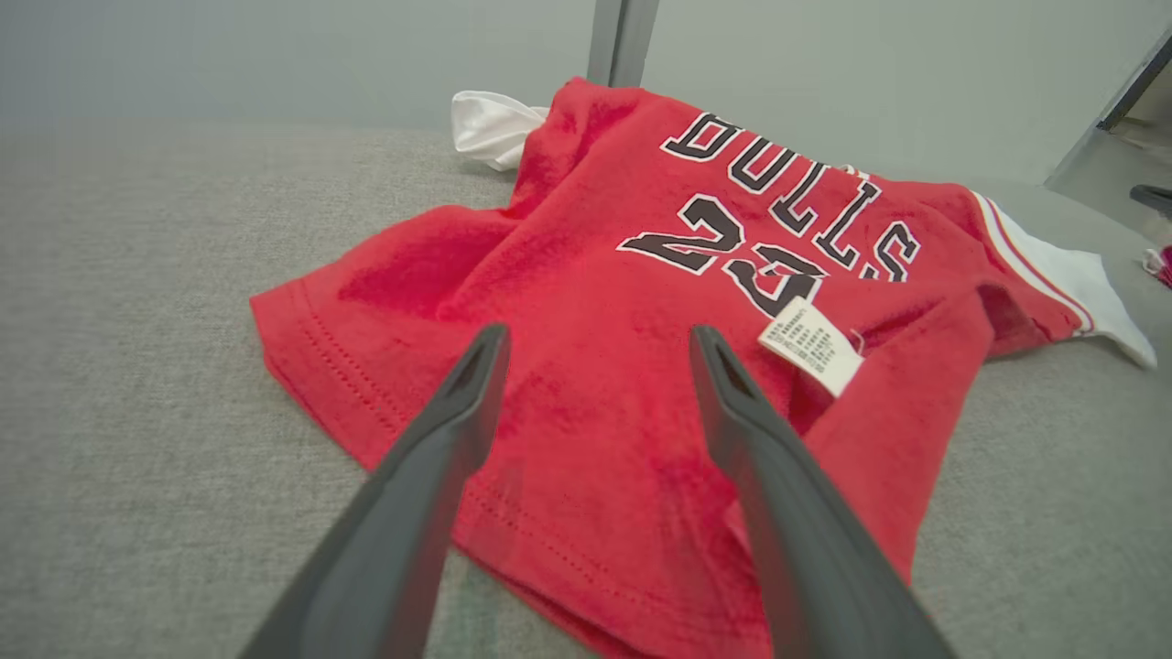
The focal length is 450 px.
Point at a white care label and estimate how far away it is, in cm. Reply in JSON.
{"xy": [799, 337], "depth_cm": 15.3}
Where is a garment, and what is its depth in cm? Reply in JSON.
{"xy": [673, 222], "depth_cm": 23.2}
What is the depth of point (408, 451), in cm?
7.1
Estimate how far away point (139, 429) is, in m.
0.130
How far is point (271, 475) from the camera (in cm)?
12.8
